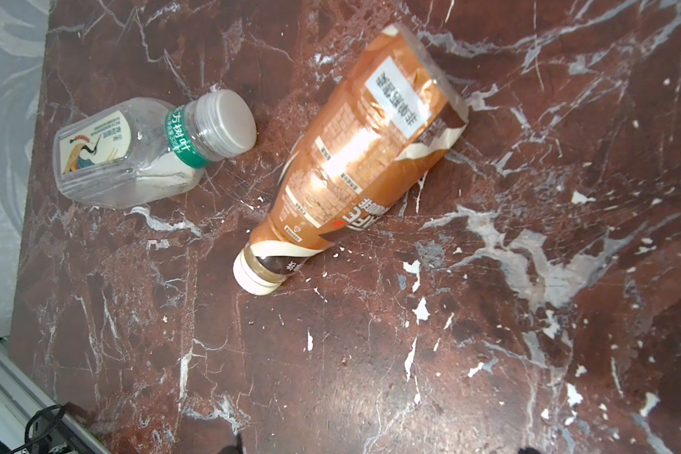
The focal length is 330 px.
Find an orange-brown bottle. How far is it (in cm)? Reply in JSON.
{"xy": [364, 150], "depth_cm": 14.2}
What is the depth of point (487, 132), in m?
0.17
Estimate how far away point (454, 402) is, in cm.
17.8
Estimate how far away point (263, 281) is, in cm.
20.9
